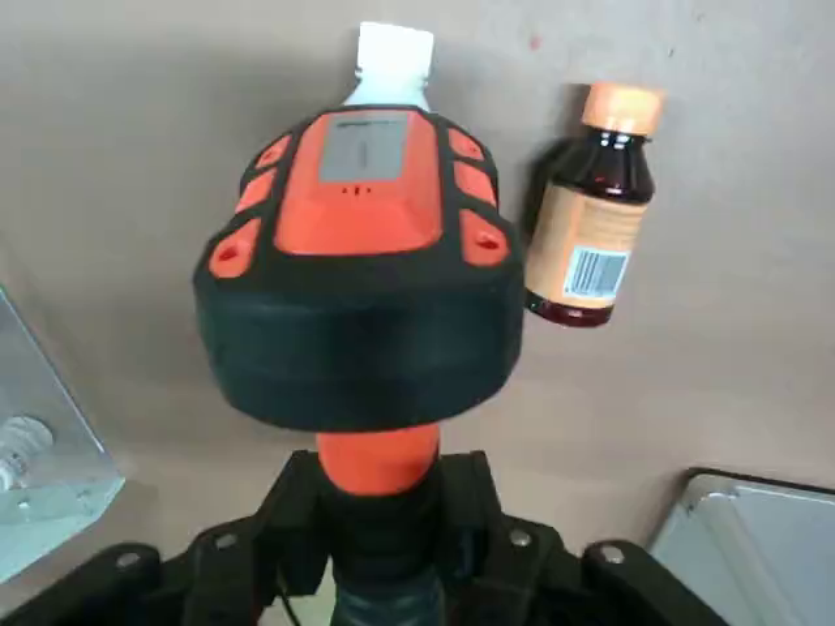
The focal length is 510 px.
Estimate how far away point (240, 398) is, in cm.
8.2
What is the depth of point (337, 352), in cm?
7.5
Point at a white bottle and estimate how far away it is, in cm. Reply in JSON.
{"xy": [394, 55], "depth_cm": 18.7}
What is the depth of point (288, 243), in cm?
8.4
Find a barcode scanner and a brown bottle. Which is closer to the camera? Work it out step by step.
Barcode scanner: at (359, 261), depth ≈ 8.0 cm
Brown bottle: at (590, 228), depth ≈ 20.6 cm
Comparison: 8.0 < 20.6
Answer: barcode scanner
